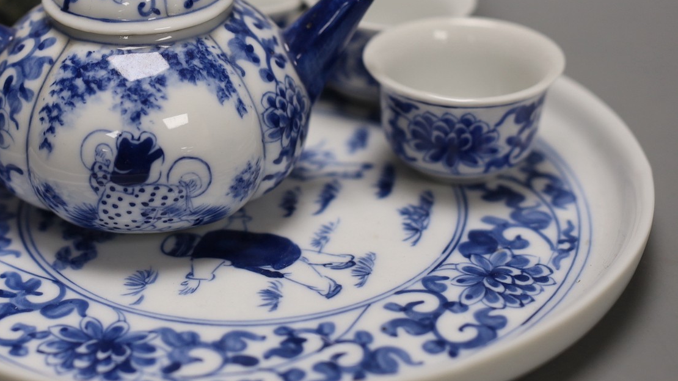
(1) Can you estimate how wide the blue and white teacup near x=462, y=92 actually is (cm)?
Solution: roughly 4 cm
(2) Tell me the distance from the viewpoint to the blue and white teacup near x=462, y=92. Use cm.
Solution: It's roughly 32 cm from the lens.
